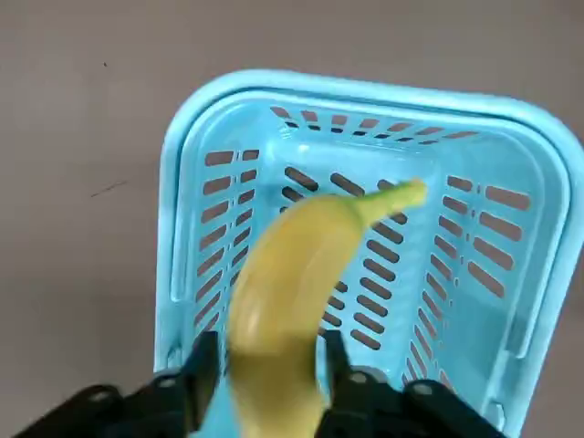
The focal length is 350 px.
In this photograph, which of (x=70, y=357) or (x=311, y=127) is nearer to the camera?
(x=311, y=127)

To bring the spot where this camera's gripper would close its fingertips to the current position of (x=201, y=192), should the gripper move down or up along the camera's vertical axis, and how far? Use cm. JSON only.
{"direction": "up", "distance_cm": 7.0}

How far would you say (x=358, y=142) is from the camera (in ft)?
0.951

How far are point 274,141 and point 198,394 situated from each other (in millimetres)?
229

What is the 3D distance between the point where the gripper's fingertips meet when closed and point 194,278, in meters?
0.074

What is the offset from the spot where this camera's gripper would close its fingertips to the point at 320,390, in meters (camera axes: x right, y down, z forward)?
(0.021, 0.022, 0.003)

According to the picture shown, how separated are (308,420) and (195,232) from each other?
0.360ft

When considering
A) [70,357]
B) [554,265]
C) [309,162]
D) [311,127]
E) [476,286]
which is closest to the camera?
[554,265]

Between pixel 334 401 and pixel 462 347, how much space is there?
6.70 inches

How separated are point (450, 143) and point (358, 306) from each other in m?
0.168

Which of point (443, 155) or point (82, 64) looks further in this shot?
point (82, 64)

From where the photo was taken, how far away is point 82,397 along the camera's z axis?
3.88 inches

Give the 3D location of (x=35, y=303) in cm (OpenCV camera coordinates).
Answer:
(-27.7, 8.9, 37.6)

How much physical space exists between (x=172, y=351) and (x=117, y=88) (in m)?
0.242

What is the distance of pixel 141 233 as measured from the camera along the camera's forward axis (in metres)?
0.344

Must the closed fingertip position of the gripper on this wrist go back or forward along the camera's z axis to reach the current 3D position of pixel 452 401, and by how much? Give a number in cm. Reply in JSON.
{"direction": "back", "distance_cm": 6.1}

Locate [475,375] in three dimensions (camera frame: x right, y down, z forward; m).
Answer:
(0.109, 0.093, 0.210)

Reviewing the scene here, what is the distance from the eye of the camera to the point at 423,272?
311mm

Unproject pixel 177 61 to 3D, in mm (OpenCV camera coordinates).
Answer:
(-100, -138, 304)

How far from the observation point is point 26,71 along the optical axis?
1.052 feet

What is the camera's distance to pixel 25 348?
15.40 inches

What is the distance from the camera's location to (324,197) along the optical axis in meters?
0.158

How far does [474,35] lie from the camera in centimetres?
27.5

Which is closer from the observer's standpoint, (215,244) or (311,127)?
(215,244)

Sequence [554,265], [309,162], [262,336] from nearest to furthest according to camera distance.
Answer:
1. [262,336]
2. [554,265]
3. [309,162]

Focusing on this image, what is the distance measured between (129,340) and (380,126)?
0.338 metres

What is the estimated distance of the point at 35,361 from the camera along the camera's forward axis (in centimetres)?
39.4
